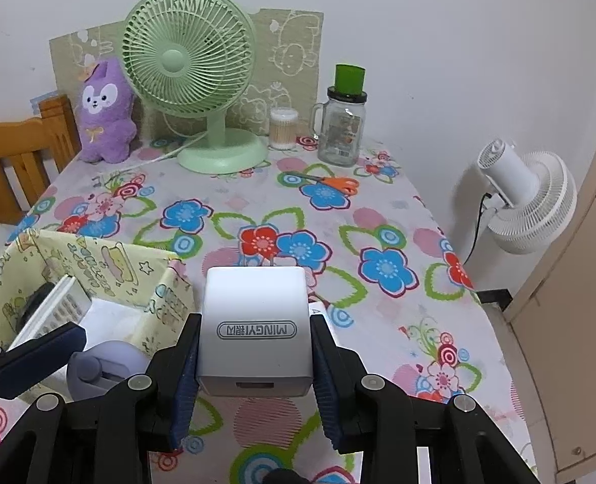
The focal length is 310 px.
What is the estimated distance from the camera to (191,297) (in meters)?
0.267

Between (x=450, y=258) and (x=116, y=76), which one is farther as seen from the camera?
(x=116, y=76)

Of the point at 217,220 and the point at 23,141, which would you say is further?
the point at 23,141

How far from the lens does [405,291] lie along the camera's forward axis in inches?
14.18

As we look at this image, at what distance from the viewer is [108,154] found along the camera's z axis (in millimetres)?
520

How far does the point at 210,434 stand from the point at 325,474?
102 millimetres

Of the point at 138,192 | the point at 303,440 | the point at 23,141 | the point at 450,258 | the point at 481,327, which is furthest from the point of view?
the point at 23,141

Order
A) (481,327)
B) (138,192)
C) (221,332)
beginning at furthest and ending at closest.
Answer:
(138,192)
(481,327)
(221,332)

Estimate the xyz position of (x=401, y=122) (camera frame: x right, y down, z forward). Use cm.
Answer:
(25.2, -27.9, 67.2)

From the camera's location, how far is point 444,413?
7.1cm

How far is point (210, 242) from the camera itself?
39.1 cm

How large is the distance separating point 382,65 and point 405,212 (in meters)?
0.341

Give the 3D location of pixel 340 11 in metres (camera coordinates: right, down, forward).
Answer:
(0.101, -0.455, 0.494)

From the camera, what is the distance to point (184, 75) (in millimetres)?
365

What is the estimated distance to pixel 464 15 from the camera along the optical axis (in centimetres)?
48.7

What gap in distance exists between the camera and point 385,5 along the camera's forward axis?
0.485m

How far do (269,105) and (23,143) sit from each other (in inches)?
24.22

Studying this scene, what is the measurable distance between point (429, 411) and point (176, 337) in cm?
21.9

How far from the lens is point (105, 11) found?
16.17 inches

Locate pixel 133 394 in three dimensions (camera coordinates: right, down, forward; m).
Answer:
(-0.042, 0.040, 0.066)

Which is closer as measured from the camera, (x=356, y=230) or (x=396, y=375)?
(x=396, y=375)

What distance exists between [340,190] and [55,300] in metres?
0.435

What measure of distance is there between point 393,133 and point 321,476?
27.21 inches
